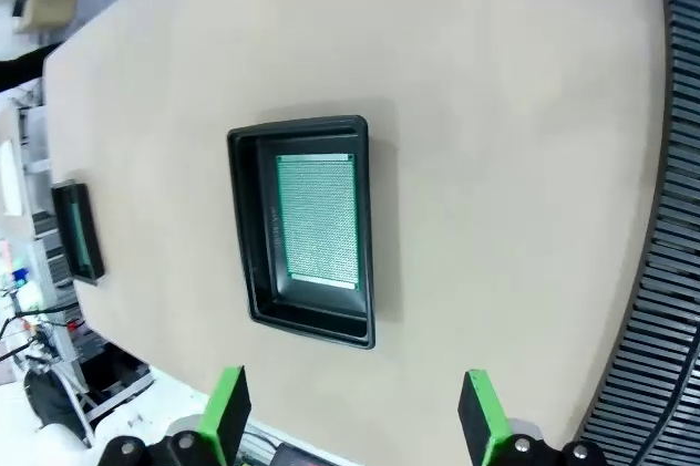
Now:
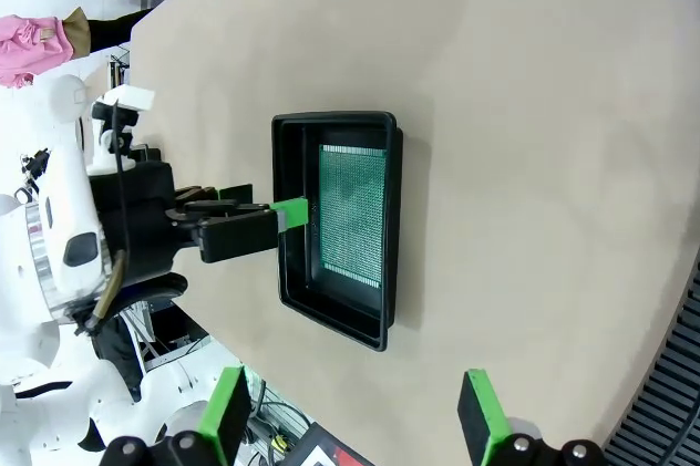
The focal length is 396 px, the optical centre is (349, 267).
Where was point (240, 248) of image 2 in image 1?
moved
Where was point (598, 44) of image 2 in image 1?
[550, 42]
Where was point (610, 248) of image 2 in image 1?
[576, 215]
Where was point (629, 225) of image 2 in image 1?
[590, 193]
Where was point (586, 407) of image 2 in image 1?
[574, 361]
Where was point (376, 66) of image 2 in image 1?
[334, 74]
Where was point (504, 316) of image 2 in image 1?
[485, 293]
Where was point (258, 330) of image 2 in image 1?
[219, 356]
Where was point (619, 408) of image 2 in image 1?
[604, 355]
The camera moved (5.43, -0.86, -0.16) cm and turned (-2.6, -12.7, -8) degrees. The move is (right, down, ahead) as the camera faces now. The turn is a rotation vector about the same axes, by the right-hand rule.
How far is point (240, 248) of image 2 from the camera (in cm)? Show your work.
In image 1: it moved, so can't triangulate
Depth ≈ 27.7 cm
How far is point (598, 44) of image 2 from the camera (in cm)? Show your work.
In image 1: (550, 42)
Lens distortion: too large to triangulate
Depth ≈ 16.8 cm
